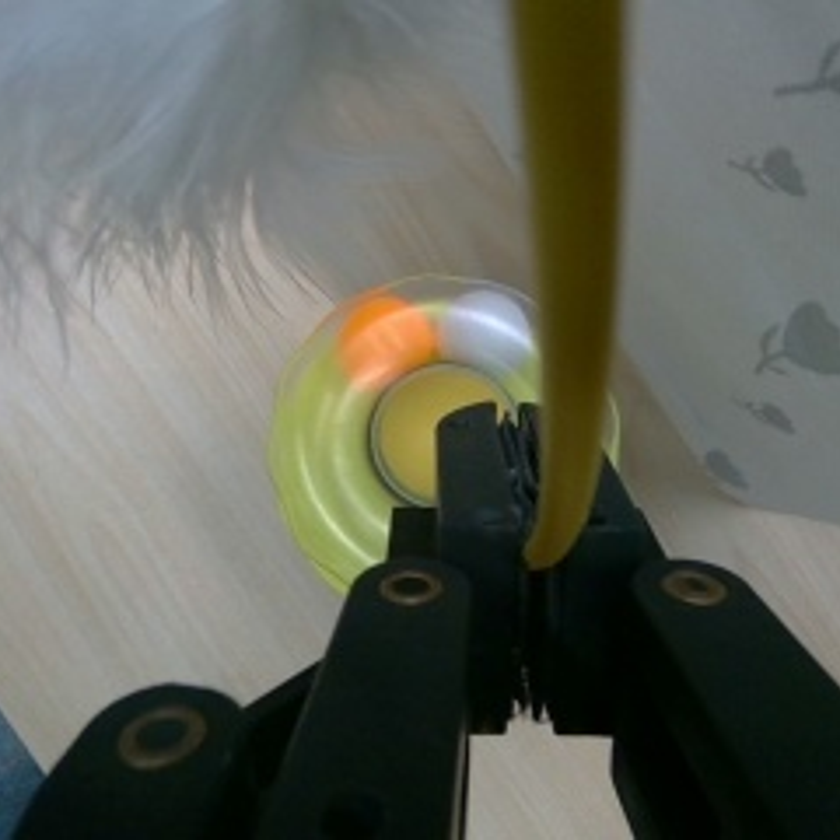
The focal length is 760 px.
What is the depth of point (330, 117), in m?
0.29
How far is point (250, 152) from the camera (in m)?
0.28
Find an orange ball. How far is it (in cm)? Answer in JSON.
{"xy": [386, 337], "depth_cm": 17.0}
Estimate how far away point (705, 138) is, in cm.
17.0
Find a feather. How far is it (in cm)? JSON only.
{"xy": [89, 134], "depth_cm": 27.3}
